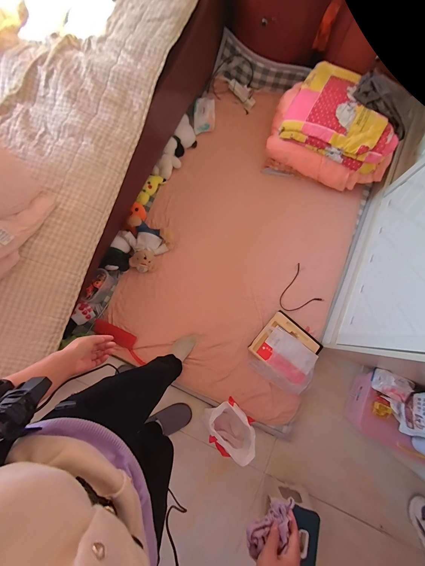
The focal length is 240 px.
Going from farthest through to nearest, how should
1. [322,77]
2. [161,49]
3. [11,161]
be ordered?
[322,77]
[161,49]
[11,161]

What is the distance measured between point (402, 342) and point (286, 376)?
0.546 meters

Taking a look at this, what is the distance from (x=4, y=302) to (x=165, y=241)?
744 mm

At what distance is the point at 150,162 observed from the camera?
1257mm

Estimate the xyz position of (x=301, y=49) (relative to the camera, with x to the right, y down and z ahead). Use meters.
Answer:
(0.509, -1.340, 1.402)

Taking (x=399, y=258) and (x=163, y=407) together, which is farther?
(x=163, y=407)

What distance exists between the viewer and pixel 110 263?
1316 millimetres

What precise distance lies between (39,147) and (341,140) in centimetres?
132.8

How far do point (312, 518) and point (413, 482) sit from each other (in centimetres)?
51.1

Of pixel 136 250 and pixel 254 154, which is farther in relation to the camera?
pixel 254 154

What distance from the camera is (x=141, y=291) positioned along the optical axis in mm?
1371

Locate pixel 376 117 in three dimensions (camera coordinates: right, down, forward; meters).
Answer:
(0.784, -0.789, 1.167)

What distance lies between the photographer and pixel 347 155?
1.192m

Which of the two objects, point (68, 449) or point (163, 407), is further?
point (163, 407)

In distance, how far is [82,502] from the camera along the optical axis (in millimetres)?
273

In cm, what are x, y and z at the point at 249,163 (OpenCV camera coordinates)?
(23.1, -74.1, 150.7)

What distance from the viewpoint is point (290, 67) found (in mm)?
1441

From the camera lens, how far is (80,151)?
97.9cm

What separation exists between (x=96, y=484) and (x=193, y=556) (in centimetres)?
108.5

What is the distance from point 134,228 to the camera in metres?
1.288

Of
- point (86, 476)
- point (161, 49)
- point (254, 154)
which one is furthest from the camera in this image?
point (254, 154)

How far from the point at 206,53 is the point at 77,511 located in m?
1.964

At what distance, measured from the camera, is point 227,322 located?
1300 mm
